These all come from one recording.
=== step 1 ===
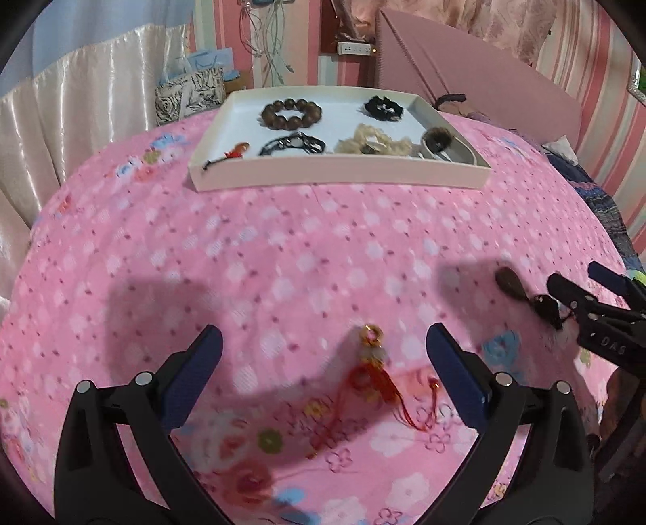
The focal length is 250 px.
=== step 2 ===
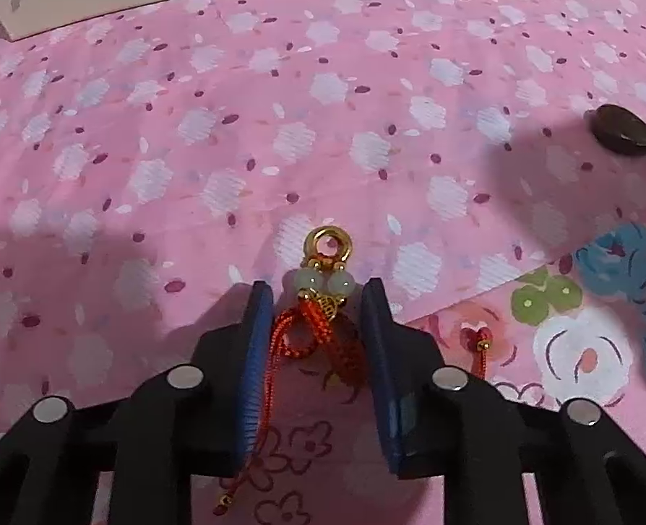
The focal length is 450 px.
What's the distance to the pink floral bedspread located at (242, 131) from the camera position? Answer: 0.154 meters.
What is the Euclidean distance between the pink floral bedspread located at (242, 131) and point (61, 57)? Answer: 0.111 meters.
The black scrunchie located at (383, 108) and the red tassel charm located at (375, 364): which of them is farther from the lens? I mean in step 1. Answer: The black scrunchie.
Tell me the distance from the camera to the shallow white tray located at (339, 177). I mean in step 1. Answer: 0.232 meters.
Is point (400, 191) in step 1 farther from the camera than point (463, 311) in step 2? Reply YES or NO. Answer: YES.
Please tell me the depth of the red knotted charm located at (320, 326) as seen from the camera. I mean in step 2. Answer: 0.121 meters.
